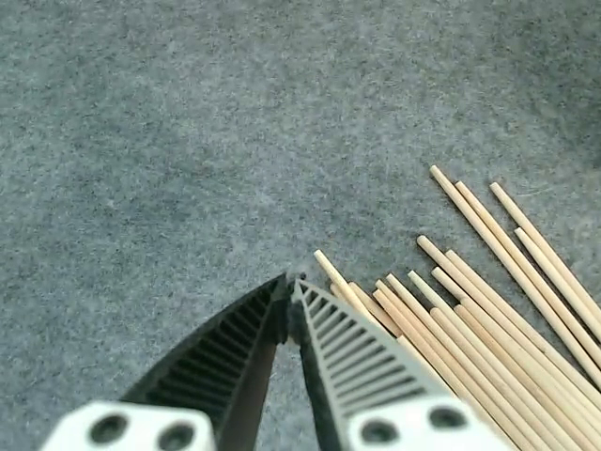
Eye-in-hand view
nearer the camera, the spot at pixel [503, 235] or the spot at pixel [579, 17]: the spot at pixel [503, 235]
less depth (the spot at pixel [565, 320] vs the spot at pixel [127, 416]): the spot at pixel [127, 416]
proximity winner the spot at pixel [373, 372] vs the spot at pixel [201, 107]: the spot at pixel [373, 372]
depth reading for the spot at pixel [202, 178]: 24.8 cm
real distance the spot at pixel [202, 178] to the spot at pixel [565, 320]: 21.3 cm
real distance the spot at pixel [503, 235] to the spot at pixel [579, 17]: 17.0 cm
